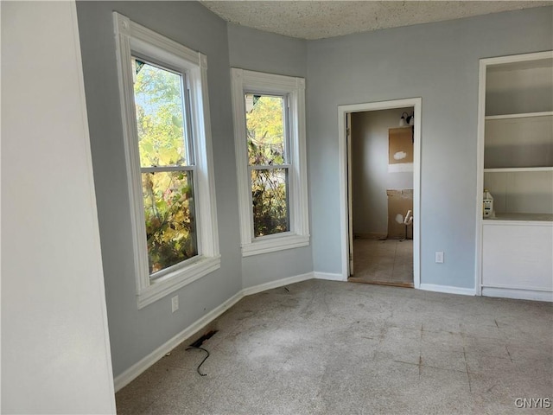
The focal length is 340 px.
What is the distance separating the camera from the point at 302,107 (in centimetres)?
375

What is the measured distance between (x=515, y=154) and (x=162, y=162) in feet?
11.3

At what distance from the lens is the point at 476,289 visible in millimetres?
3408

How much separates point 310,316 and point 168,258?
4.45 feet

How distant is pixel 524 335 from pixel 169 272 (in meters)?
2.78

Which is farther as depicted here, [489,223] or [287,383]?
[489,223]

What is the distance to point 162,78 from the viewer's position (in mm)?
2617

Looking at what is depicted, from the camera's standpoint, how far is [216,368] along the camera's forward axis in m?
2.29

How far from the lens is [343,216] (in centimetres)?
387

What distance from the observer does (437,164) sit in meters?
3.44

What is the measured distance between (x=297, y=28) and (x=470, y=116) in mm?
1916

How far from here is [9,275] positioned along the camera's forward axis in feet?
2.55

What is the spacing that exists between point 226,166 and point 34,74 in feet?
8.01

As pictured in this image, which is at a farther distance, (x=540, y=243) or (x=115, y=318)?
(x=540, y=243)

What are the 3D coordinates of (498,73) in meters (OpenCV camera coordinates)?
(2.25, -1.36, 3.42)

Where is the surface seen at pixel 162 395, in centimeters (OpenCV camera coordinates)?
(-69, 114, 204)

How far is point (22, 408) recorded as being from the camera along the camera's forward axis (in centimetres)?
81

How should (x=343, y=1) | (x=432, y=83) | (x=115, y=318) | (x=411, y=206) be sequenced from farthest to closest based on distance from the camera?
(x=411, y=206) > (x=432, y=83) > (x=343, y=1) > (x=115, y=318)

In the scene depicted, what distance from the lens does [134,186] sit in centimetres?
221

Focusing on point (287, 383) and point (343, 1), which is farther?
point (343, 1)

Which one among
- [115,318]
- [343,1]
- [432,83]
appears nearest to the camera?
[115,318]

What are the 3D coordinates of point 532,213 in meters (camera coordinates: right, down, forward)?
(2.61, 0.07, 3.44)

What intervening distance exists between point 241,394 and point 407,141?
507 cm
